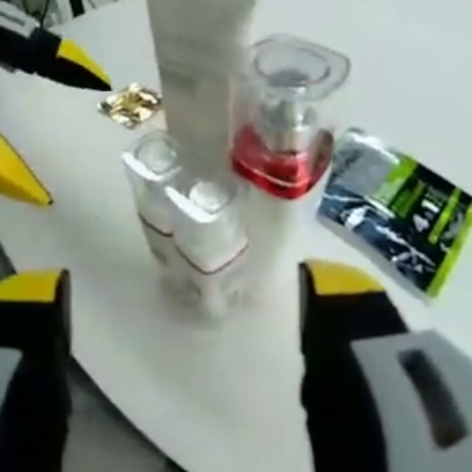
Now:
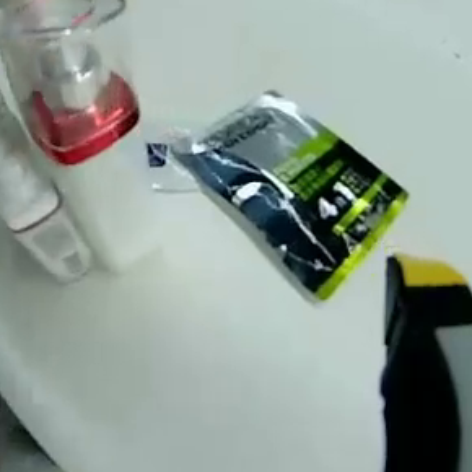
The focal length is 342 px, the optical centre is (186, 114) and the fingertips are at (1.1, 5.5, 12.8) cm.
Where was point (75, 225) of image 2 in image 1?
[249, 261]
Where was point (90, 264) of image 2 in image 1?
[242, 297]
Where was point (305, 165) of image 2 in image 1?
[396, 188]
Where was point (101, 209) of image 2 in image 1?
[287, 239]
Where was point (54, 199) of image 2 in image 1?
[245, 239]
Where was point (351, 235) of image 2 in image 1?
[443, 242]
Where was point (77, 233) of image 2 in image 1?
[246, 269]
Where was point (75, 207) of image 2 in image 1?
[260, 243]
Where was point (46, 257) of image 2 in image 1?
[217, 296]
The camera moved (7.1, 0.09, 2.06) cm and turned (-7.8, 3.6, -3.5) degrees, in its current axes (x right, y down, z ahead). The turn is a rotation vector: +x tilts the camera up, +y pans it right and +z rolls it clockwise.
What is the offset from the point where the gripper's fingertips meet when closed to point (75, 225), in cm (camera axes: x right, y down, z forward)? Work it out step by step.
Match in image 1: (249, 261)
Lens distortion: too large to triangulate
Estimated depth ≈ 15.4 cm
Right of the camera ≈ -5.4 cm
Down from the camera ≈ 5.4 cm
Offset = (right, down, depth) − fingertips = (-5.4, 5.4, 15.4) − (1.1, 5.5, 12.8) = (-6.5, -0.1, 2.6) cm
Is that point where the fingertips would close? no
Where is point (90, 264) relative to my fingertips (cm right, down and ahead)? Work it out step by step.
Match in image 1: (242, 297)
Lens distortion: too large to triangulate
Estimated depth ≈ 18.9 cm
Right of the camera ≈ -5.9 cm
Down from the camera ≈ 9.2 cm
Offset = (right, down, depth) − fingertips = (-5.9, 9.2, 18.9) − (1.1, 5.5, 12.8) = (-7.0, 3.7, 6.1) cm
Is that point where the fingertips would close? no
